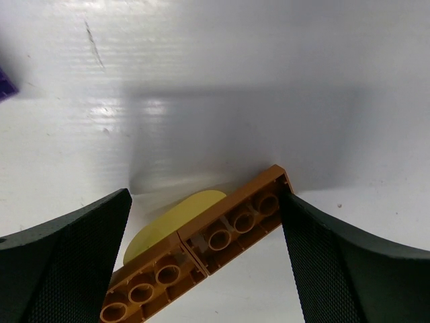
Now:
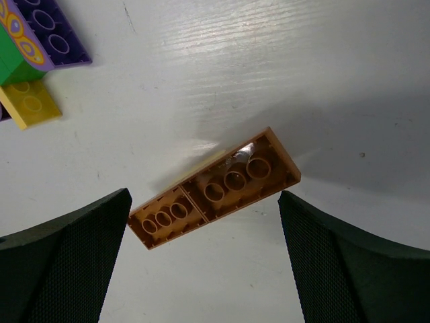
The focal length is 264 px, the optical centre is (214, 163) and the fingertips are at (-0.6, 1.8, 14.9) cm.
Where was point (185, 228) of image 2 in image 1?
[170, 294]
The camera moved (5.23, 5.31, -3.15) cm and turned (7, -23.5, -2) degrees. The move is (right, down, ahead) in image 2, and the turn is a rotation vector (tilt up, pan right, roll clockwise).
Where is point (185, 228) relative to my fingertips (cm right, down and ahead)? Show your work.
Match in image 1: (170, 294)
Lens distortion: small
With the camera's turn undone = (170, 294) rotated by (-7, 23.5, 2) degrees = (275, 340)
Disparity in y = 340 - 228 = 112 px
Pixels from centre = 340 - 163 = 177 px
Depth = (focal length · move down - pixels from centre · move ahead) / disparity = (264 · 5.31 - 177 · (-3.15)) / 112 = (1401.84 - (-557.55)) / 112 = 1959.39 / 112 = 17.5 cm
Right of the camera = (x - centre x) · depth / focal length = (185 - 214) · 17.5 / 264 = -1.9 cm
Down from the camera = (y - centre y) · depth / focal length = (228 - 163) · 17.5 / 264 = 4.3 cm
From the fingertips = (right, down, depth) - fingertips = (-1.9, 4.3, 17.5) - (-0.6, 1.8, 14.9) = (-1.3, 2.5, 2.6) cm
Between the fingers? no
